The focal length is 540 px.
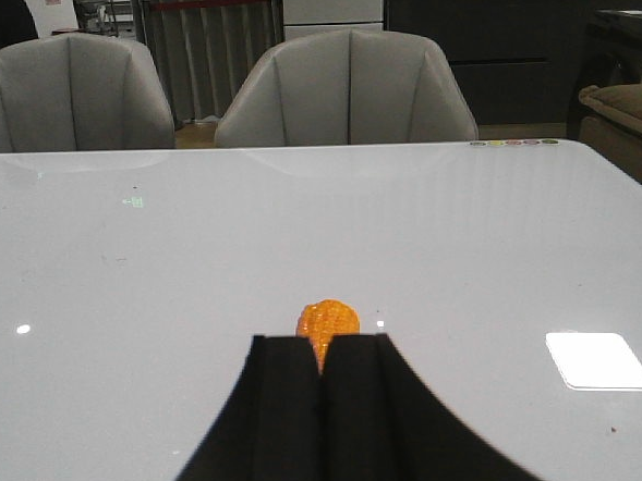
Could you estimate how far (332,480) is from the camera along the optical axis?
8.2 centimetres

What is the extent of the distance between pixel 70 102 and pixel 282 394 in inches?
48.82

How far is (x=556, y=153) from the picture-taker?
0.822 m

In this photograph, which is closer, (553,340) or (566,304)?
(553,340)

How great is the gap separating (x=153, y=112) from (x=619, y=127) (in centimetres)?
123.4

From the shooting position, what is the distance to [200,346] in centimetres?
42.0

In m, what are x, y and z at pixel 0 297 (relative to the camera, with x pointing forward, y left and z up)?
(0.496, 0.295, -0.053)

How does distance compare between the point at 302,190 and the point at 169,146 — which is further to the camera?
the point at 169,146

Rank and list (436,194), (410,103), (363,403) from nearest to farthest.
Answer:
(363,403) → (436,194) → (410,103)

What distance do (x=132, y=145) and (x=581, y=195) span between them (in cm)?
85.6

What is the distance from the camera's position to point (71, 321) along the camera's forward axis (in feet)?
1.499

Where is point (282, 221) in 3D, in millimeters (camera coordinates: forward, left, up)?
(630, 45, 23)

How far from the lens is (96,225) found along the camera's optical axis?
63.4 cm

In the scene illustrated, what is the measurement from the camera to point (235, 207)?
67.3cm

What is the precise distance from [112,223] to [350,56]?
57.8 centimetres

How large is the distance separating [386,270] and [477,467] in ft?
1.451

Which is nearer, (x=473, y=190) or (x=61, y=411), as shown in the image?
(x=61, y=411)

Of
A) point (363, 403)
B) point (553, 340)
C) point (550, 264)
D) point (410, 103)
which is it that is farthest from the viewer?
point (410, 103)

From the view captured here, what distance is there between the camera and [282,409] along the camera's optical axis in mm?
94

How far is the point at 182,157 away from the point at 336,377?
815mm

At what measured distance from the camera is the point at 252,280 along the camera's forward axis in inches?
20.02

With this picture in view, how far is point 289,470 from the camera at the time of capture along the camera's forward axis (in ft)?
0.268

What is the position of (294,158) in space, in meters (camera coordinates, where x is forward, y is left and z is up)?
(0.845, 0.041, 0.130)
